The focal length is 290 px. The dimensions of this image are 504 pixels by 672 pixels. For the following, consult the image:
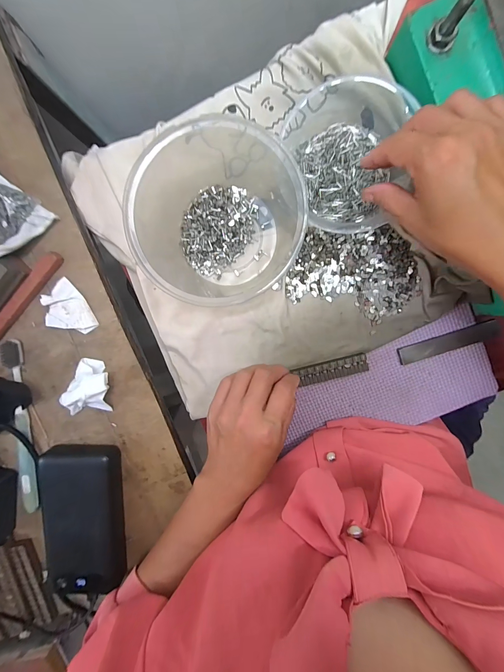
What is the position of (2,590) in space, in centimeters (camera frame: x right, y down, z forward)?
(-27.5, 28.0, 32.1)

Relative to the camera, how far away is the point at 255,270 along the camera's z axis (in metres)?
0.306

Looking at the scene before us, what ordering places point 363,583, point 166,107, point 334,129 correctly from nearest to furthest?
point 363,583 < point 334,129 < point 166,107

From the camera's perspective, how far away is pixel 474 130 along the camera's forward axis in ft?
0.576

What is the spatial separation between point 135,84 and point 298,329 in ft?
1.465

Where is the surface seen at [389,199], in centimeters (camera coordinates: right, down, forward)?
(10.8, -10.7, 23.0)

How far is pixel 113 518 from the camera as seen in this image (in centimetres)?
30.2

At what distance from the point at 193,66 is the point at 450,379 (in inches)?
22.63

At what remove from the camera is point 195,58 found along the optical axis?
0.450 metres

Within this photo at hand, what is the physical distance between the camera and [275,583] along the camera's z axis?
0.618 feet

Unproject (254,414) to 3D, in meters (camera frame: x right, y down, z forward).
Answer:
(0.002, 0.065, 0.244)

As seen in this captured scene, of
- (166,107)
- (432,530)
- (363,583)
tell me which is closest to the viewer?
(363,583)

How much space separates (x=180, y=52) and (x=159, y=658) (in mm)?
683

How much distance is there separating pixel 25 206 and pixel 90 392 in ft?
0.595

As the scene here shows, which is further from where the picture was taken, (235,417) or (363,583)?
(235,417)

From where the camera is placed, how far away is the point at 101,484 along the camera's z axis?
28.7 centimetres

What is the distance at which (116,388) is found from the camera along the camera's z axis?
0.983ft

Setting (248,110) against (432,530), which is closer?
(432,530)

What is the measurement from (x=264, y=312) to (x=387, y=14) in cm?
29.6

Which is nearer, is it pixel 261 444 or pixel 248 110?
pixel 261 444

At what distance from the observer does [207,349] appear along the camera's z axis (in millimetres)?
312

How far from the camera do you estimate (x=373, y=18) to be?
0.873 ft

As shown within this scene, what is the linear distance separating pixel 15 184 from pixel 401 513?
429mm
